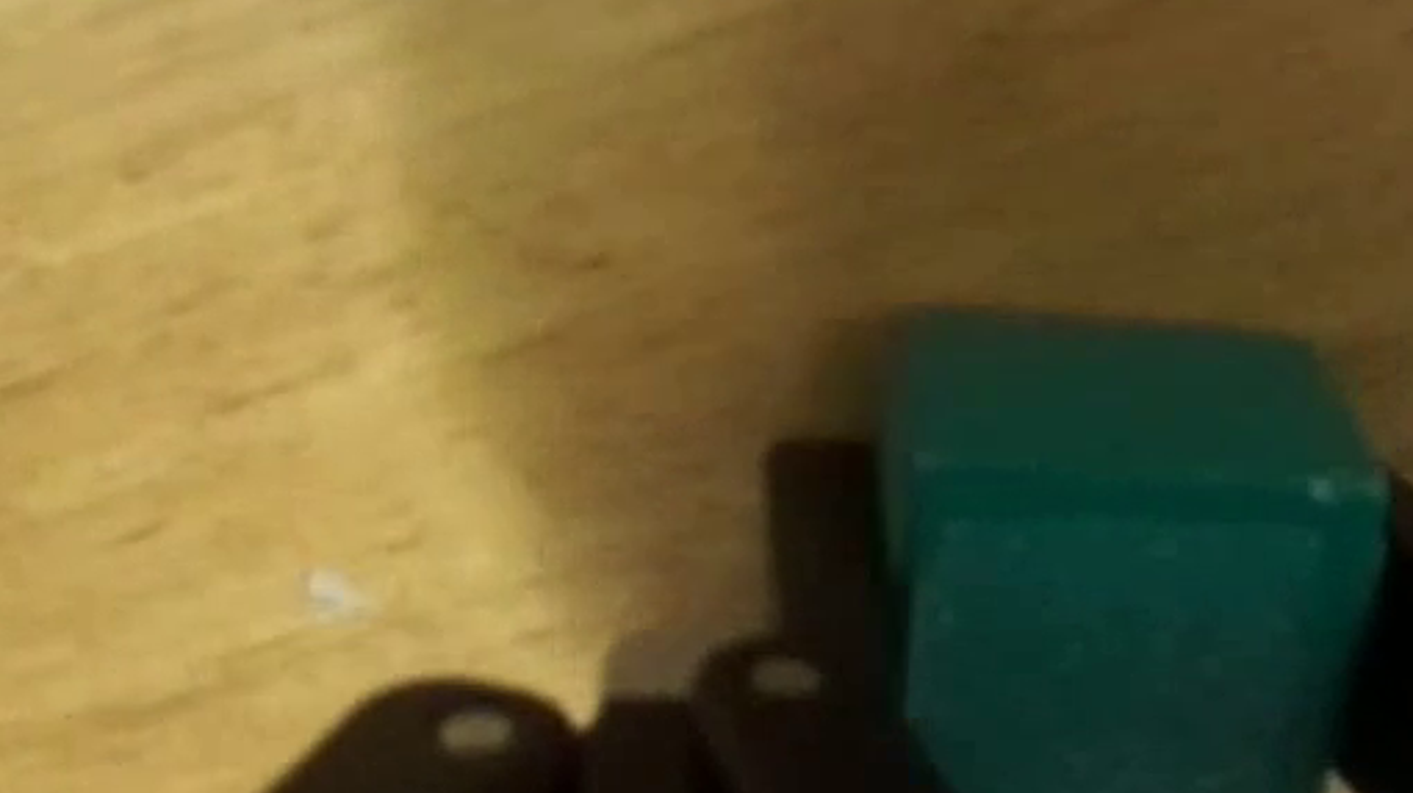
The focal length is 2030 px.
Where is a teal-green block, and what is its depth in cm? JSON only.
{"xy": [1134, 683], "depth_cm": 14.0}
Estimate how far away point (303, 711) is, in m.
0.180
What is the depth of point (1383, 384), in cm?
15.9
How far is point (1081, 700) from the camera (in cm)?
14.0
